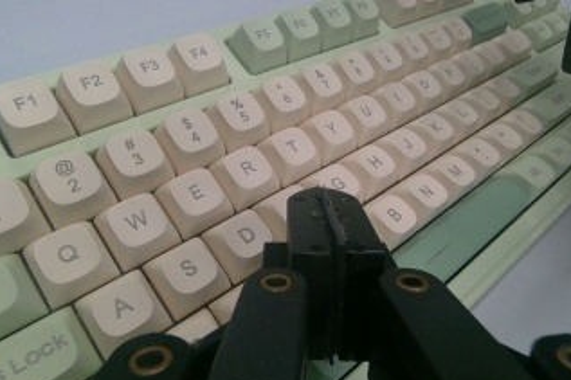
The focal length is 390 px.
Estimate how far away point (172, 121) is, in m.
0.12
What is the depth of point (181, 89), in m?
0.13
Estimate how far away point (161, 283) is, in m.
0.10
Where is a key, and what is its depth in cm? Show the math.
Position in the image: (195, 193)
Edge pixels: (179, 177), (210, 226)
Apparent size = sqrt((210 - 179)**2 + (226 - 177)**2) = 58 px
True size ~ 1.7 cm
Distance from the camera = focal length * true size / apparent size = 390 * 1.7 / 58 = 11.4 cm
